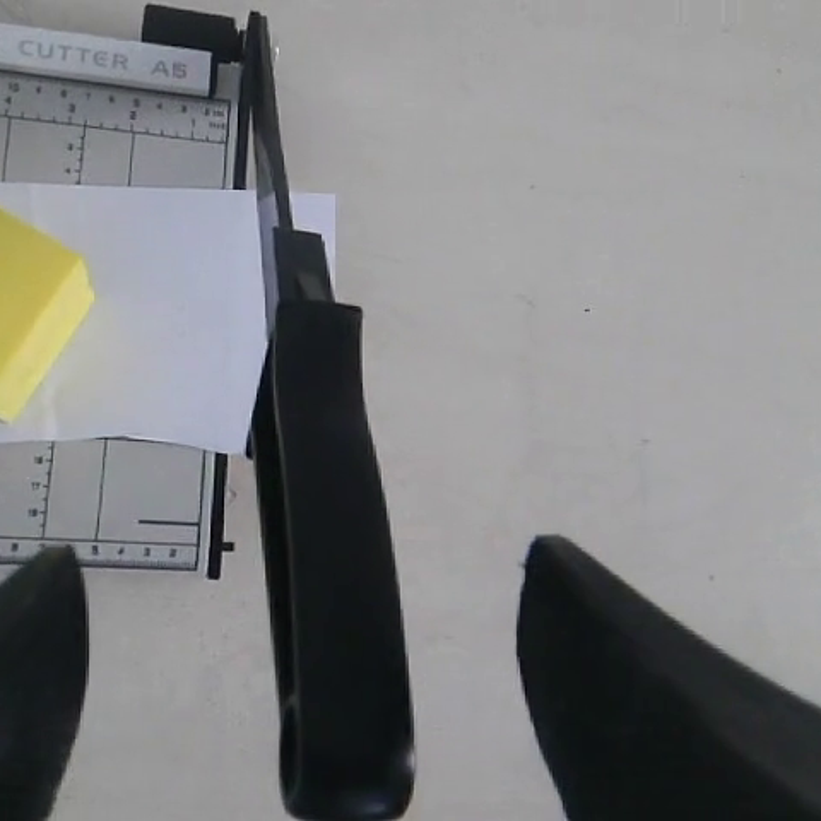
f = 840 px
the white paper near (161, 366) distance (gripper tips) (inches)	9
L/R of the grey gridded cutter board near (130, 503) w.r.t. gripper	left
viewer distance to the grey gridded cutter board (inches)	13
